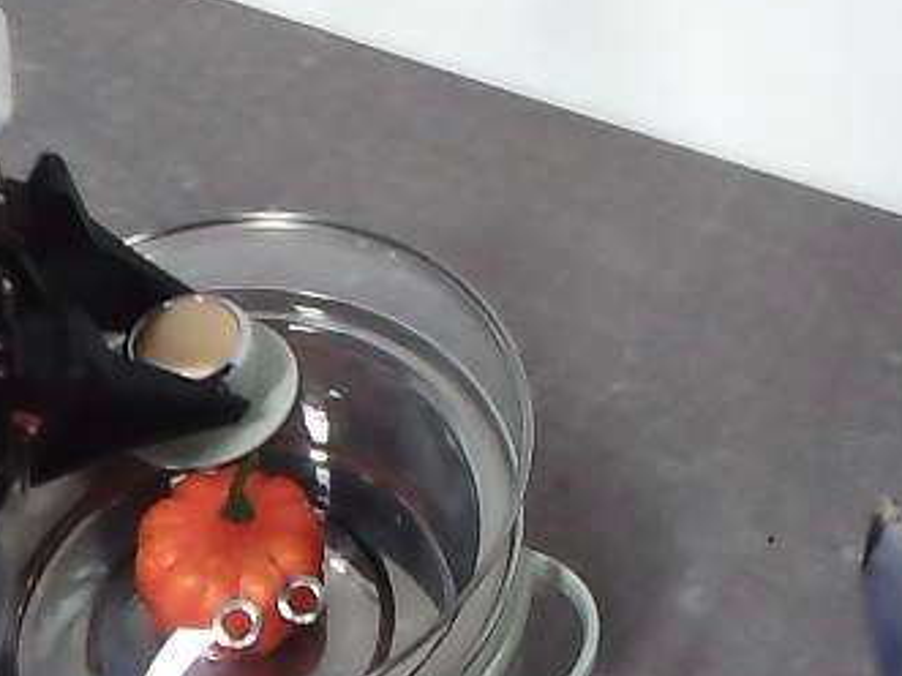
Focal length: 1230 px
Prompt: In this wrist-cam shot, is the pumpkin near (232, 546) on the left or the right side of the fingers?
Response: left

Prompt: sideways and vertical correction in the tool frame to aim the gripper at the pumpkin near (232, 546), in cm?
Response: left 8.1 / down 19.3

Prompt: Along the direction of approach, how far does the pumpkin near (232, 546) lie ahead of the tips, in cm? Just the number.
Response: 30.7

